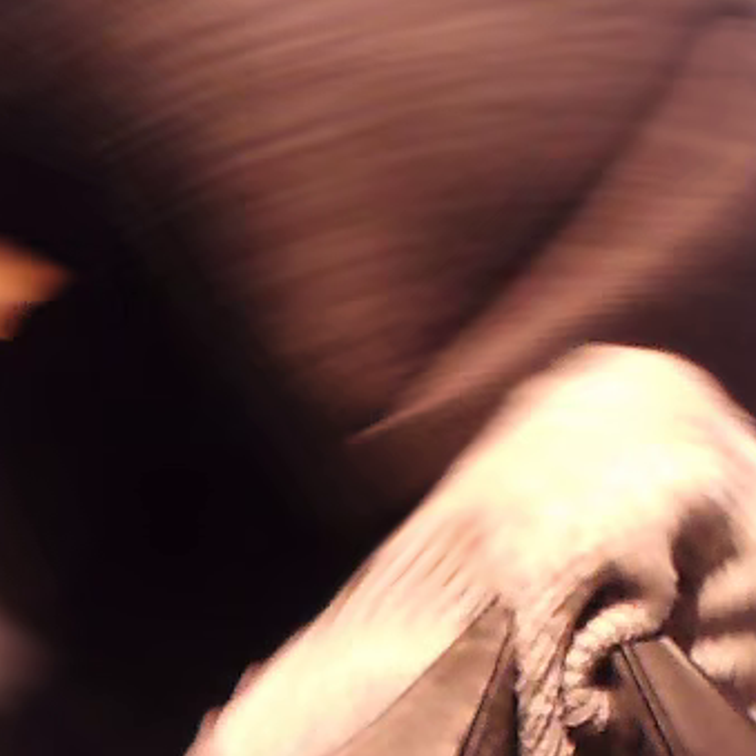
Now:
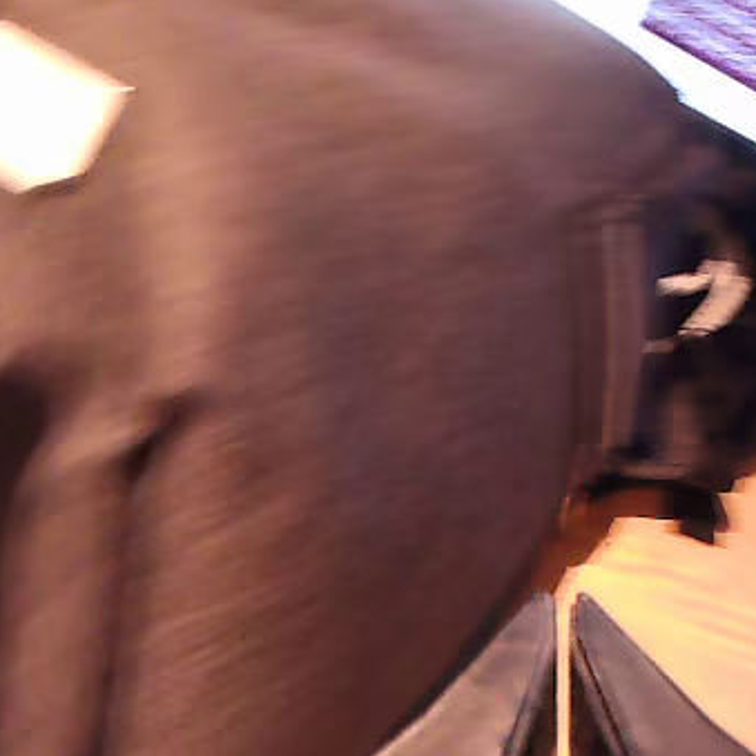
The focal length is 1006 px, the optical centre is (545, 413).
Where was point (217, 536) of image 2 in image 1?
out of view
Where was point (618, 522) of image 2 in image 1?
out of view
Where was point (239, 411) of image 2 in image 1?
hidden
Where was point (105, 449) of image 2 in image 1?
out of view
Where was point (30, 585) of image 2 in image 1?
out of view
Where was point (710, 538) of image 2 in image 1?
out of view
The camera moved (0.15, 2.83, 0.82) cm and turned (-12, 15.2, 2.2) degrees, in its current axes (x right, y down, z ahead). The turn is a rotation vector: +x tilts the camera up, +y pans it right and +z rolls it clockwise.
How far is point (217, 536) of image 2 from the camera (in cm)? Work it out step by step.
In image 1: out of view, so can't triangulate
Depth ≈ 23.6 cm
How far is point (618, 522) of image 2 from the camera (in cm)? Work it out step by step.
In image 1: out of view, so can't triangulate
Depth ≈ 48.7 cm
